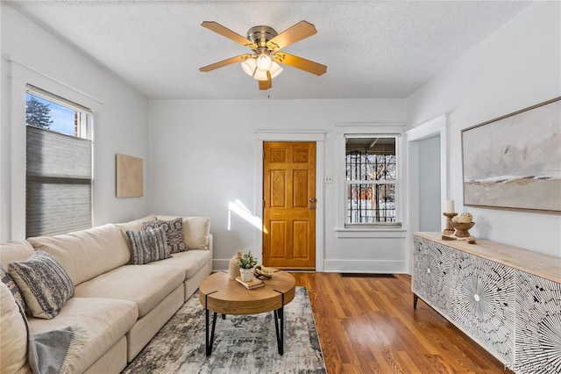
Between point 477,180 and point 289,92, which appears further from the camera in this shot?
point 289,92

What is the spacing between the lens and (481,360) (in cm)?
205

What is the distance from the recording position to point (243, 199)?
4238 mm

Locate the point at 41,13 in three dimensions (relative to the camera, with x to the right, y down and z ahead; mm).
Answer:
(-1910, -1384, 2158)

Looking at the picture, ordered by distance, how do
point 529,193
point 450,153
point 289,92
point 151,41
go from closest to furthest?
1. point 529,193
2. point 151,41
3. point 450,153
4. point 289,92

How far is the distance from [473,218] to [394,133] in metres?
1.93

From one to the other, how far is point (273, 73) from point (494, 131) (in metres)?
1.99

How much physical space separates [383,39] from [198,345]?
3.11m

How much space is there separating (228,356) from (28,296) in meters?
1.37

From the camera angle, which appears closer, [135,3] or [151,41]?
[135,3]

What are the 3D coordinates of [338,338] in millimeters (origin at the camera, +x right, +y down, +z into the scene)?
(504, 1308, 2336)

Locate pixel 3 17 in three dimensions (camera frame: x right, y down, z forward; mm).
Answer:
(-2063, -1259, 2014)

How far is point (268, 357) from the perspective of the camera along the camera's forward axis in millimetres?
2043

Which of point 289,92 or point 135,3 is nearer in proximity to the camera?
point 135,3

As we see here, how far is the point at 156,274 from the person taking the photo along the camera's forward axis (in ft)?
8.30

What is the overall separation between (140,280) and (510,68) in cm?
361

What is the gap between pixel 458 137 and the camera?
2.90 m

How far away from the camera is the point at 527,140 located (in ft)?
6.67

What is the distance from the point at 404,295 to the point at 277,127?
9.50ft

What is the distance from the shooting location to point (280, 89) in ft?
12.6

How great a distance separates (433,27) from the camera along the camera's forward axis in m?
2.32

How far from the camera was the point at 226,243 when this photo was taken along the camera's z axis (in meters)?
4.25

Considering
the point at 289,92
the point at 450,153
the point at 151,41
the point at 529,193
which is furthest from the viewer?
the point at 289,92
